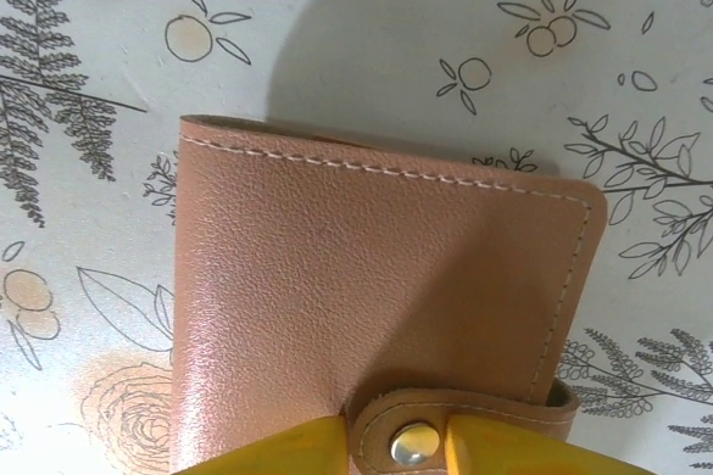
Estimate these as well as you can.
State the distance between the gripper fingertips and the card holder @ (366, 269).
37 millimeters

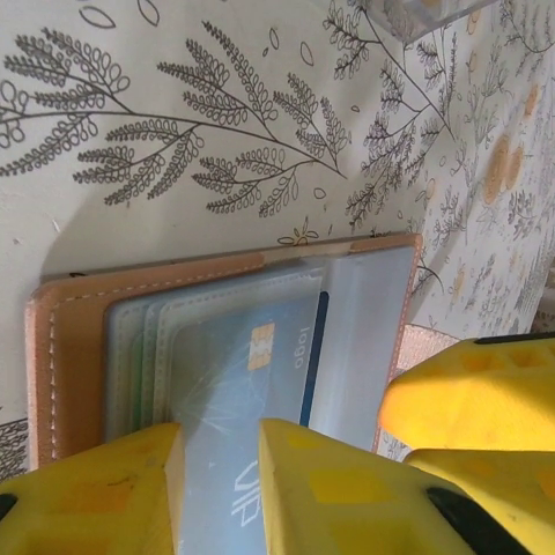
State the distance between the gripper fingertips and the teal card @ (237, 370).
17 millimeters

